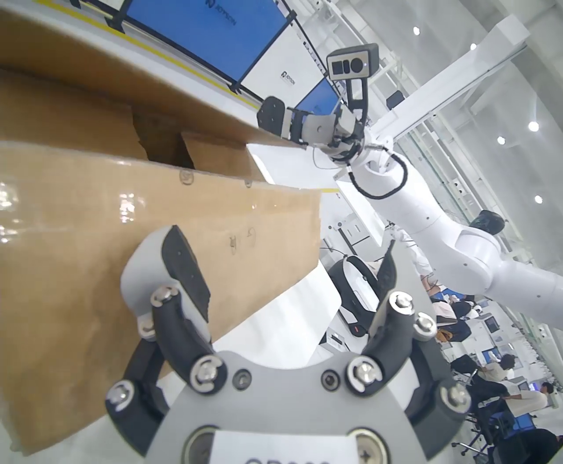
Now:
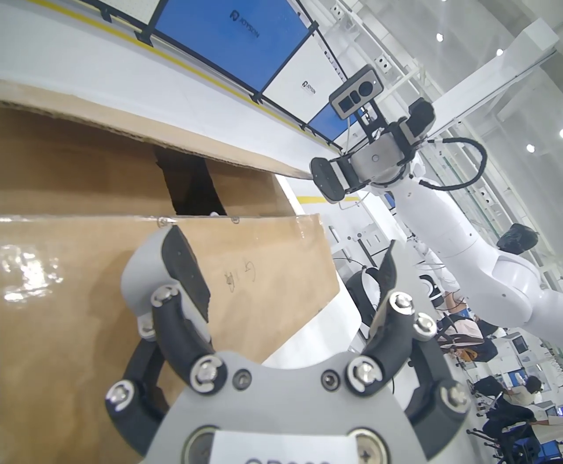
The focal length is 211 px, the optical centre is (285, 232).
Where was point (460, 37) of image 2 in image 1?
[436, 30]
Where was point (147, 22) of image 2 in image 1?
[118, 8]
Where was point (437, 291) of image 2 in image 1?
hidden
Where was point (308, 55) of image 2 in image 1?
[286, 44]
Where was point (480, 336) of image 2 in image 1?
[453, 317]
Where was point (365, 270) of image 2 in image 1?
[346, 259]
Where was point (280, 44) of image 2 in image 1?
[258, 33]
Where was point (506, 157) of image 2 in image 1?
[478, 148]
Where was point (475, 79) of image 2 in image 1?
[450, 72]
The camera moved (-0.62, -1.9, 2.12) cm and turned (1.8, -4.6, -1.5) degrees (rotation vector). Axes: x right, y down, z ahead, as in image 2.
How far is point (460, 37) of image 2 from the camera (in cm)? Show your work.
Match in image 1: (436, 30)
Lens distortion: too large to triangulate
Depth: about 388.4 cm
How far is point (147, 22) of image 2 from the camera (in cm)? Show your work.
Match in image 1: (118, 8)
Lens distortion: too large to triangulate
Depth: about 154.3 cm
